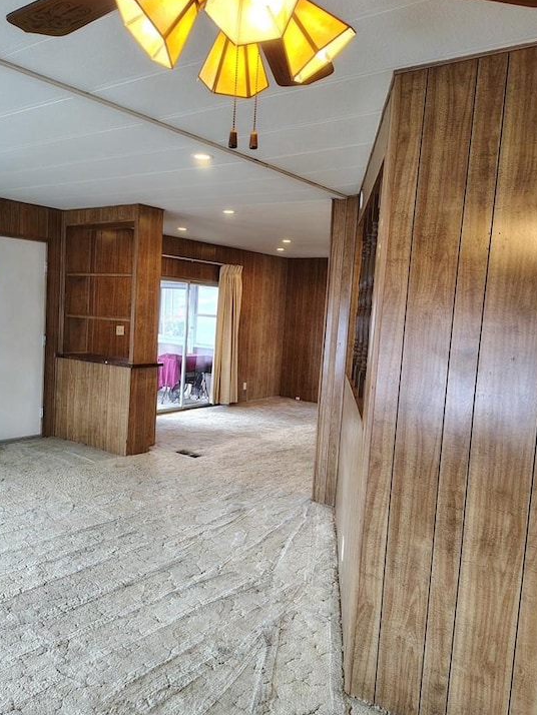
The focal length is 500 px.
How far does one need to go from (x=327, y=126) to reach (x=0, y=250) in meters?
3.88

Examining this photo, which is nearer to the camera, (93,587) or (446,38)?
(446,38)

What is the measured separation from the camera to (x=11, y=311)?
5.18m

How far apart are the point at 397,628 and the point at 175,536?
1809 mm

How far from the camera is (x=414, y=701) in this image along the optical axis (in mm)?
1891

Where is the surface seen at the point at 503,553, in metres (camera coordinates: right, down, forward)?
(0.80, 0.67, 1.73)

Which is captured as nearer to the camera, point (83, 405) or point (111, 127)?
point (111, 127)

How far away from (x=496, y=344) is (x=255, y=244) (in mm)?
6172

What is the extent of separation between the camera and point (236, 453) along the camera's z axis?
551cm

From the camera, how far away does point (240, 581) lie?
2.82 metres

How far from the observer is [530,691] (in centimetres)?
170

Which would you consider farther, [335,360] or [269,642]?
[335,360]

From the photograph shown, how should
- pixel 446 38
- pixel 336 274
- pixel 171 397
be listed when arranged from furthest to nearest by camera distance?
pixel 171 397, pixel 336 274, pixel 446 38

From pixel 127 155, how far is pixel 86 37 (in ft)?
4.93

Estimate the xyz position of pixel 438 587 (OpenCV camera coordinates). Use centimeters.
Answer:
(62, 84, 184)

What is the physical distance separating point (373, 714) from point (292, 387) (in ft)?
24.2

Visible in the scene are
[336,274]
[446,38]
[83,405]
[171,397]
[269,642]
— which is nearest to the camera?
[446,38]

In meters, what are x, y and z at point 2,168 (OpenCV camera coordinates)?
(-2.01, -1.43, 3.78)

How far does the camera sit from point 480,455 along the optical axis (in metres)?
1.76

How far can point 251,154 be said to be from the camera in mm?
3121

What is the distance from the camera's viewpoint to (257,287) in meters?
8.65

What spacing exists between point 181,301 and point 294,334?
2.38 meters

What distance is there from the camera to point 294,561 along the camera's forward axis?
10.2ft
